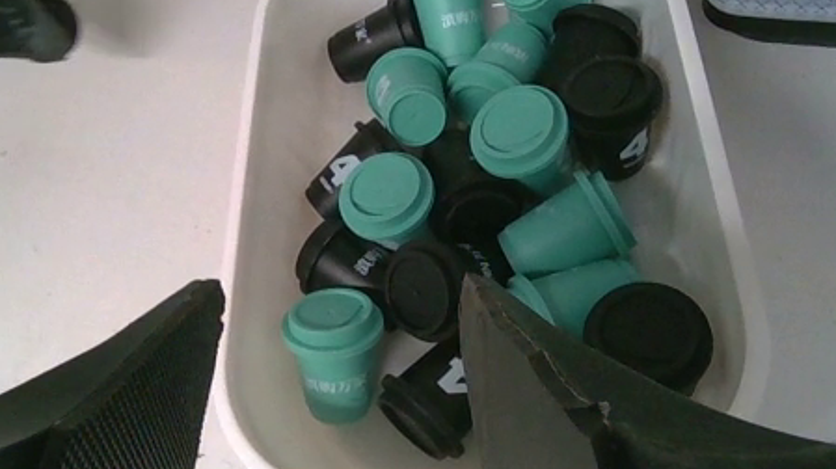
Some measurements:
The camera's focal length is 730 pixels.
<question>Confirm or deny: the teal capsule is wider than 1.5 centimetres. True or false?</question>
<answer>true</answer>
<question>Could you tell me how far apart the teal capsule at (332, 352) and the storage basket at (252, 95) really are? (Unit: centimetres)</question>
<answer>About 10.5 centimetres apart.</answer>
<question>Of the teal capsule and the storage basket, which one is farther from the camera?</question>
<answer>That's the storage basket.</answer>
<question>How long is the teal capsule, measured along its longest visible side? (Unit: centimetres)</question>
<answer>I'd put the teal capsule at 4.8 centimetres.</answer>
